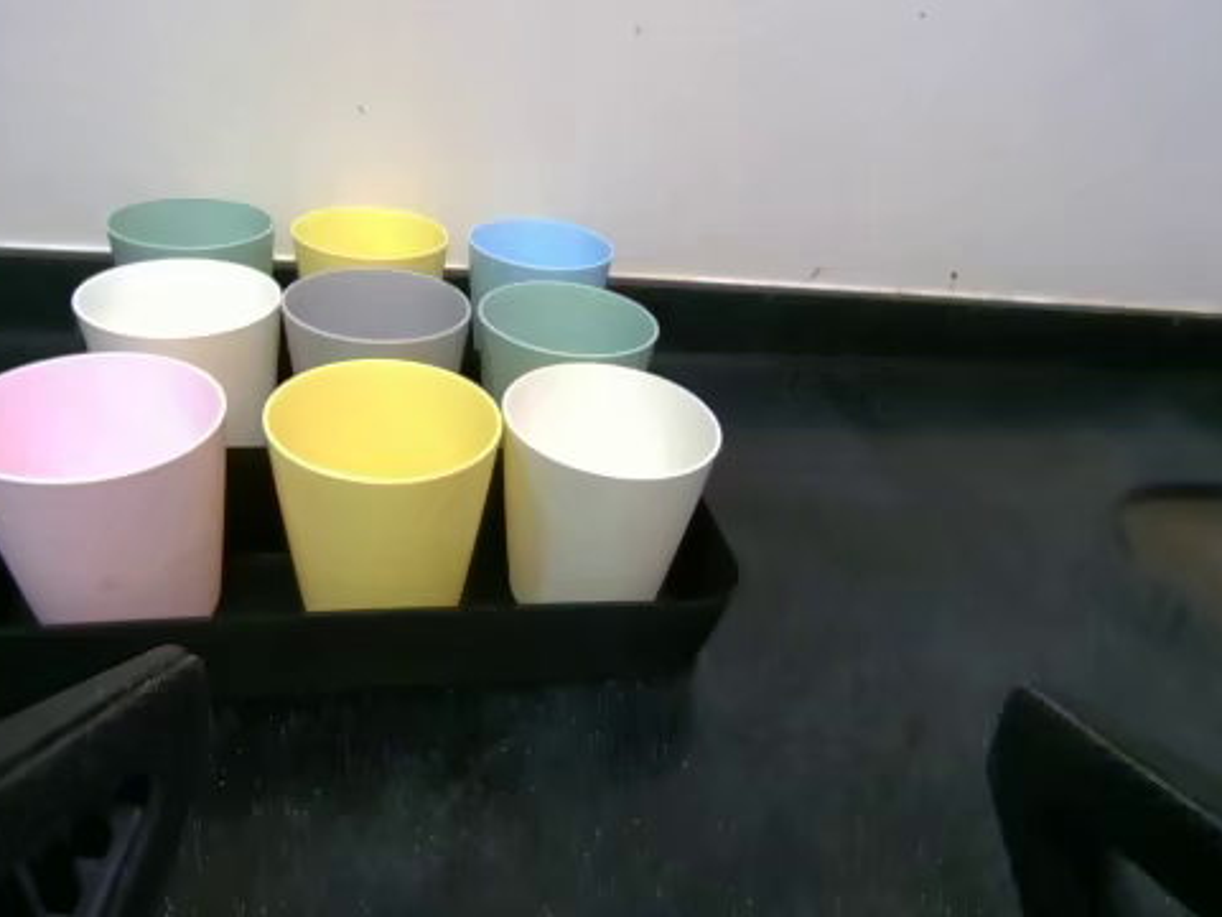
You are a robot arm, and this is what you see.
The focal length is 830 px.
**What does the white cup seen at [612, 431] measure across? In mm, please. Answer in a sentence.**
The white cup seen at [612, 431] is roughly 62mm across.

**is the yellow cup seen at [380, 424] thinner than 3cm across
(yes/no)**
No.

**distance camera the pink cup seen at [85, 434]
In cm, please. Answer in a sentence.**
Along the camera's viewing axis, the pink cup seen at [85, 434] is 26.9cm out.

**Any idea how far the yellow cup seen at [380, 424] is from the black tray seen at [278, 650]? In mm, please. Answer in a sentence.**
The yellow cup seen at [380, 424] and the black tray seen at [278, 650] sit about 82mm from each other.

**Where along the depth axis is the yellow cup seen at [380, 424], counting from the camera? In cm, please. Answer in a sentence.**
The range from the camera to the yellow cup seen at [380, 424] is 28.8cm.

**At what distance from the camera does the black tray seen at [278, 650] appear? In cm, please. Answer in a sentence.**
The camera sees the black tray seen at [278, 650] at a depth of 25.8cm.

